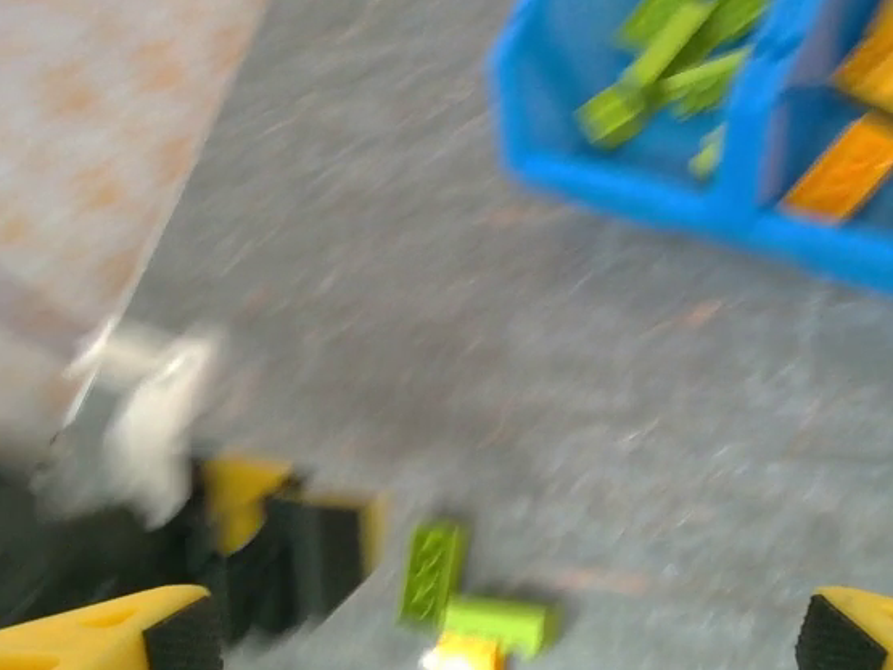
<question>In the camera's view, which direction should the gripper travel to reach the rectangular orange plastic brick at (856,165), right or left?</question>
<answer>Right.</answer>
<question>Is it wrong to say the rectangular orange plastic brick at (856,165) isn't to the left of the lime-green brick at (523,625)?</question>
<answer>No.</answer>
